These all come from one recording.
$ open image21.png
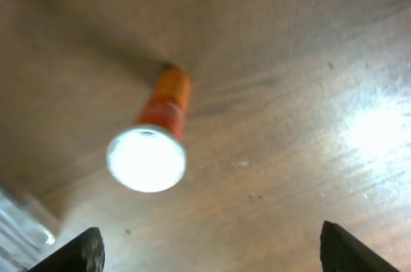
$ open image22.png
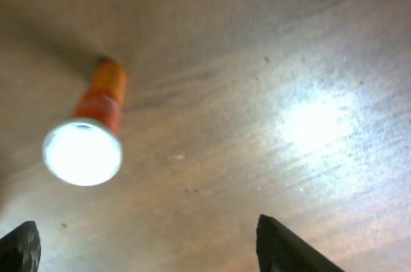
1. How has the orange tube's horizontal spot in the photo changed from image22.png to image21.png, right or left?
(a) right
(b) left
a
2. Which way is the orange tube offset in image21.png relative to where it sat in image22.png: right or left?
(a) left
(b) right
b
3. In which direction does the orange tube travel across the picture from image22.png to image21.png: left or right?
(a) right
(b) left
a
